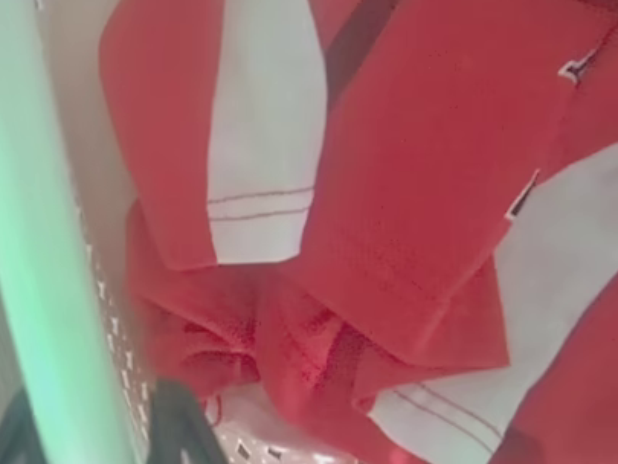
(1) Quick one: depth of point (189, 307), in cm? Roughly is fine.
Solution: 17 cm
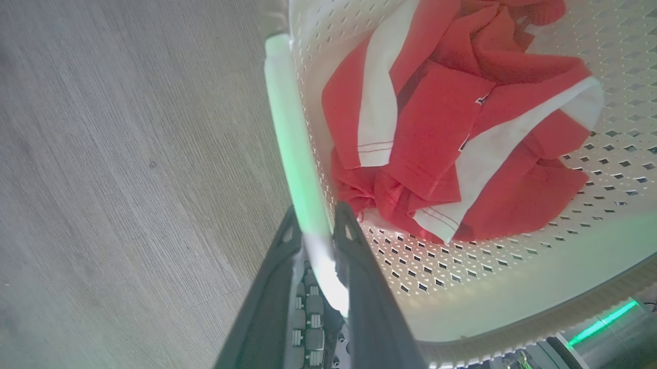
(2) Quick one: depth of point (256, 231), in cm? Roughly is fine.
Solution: 38 cm
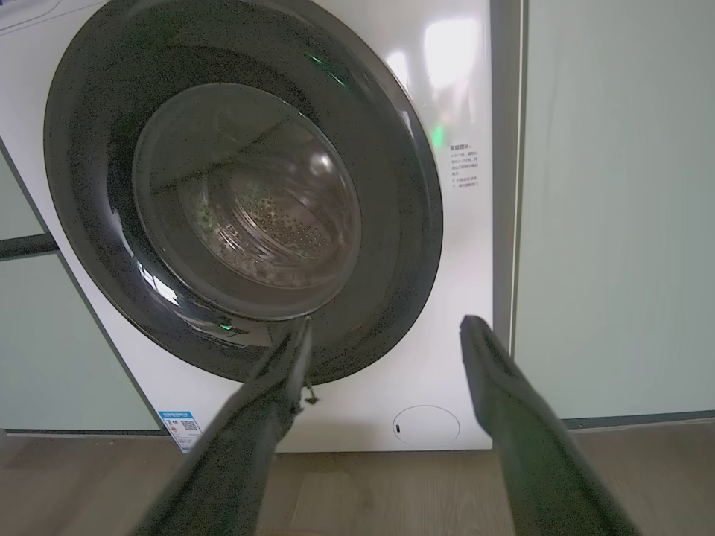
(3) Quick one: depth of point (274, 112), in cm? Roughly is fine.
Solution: 42 cm
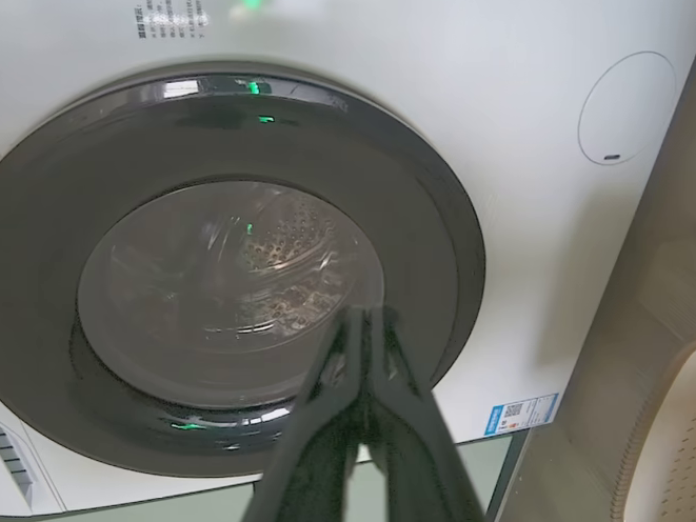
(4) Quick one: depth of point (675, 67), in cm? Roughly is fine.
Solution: 46 cm
